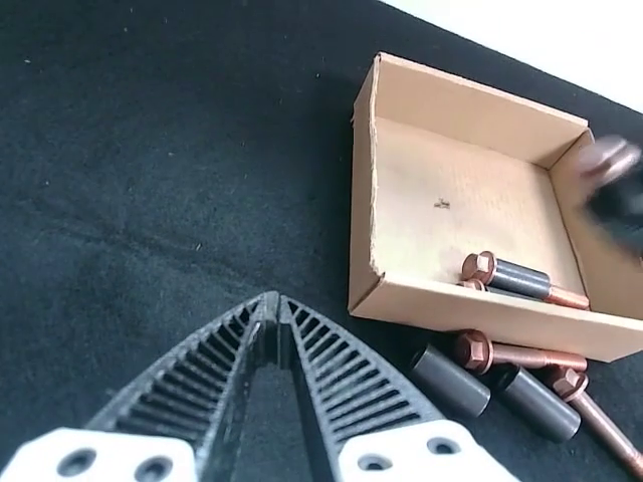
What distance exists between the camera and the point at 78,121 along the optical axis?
326mm

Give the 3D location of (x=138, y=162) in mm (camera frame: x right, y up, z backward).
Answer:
(-127, 52, -312)

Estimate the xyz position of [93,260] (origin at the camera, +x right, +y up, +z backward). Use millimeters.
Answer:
(-136, -13, -269)

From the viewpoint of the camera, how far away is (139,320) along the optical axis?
253 millimetres

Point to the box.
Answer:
[452,192]

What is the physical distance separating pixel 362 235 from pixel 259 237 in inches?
2.67

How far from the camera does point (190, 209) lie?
0.983 feet

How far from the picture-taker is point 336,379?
0.318 ft

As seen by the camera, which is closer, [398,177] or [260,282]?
[260,282]

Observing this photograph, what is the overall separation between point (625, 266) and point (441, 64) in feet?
0.95

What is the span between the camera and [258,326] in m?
0.12

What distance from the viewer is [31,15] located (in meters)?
0.39

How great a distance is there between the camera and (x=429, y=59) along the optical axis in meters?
0.51

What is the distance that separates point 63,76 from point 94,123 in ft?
0.20

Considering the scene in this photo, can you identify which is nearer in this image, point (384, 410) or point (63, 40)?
point (384, 410)

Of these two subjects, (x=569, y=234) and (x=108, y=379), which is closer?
(x=108, y=379)

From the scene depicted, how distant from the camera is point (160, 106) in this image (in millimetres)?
349

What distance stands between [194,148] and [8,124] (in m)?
0.13

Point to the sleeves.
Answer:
(451, 380)
